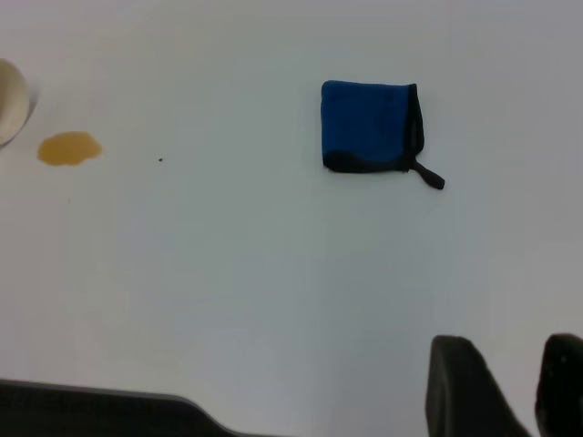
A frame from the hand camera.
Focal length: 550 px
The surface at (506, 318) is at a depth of 500 millimeters.
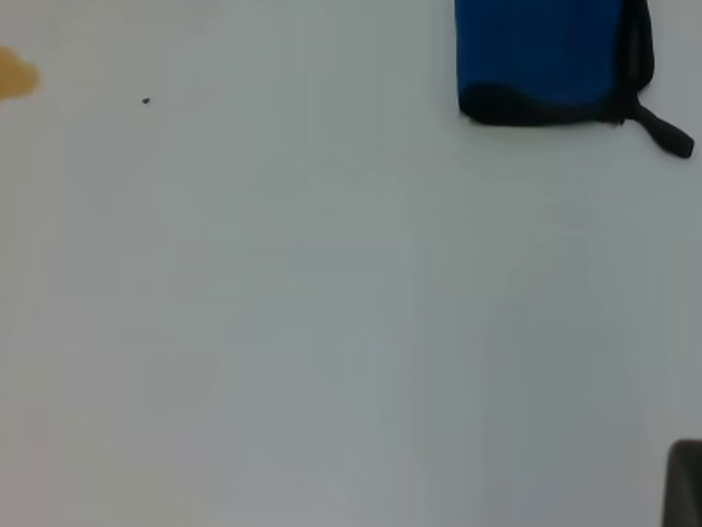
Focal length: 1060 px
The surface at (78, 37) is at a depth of 613 millimeters.
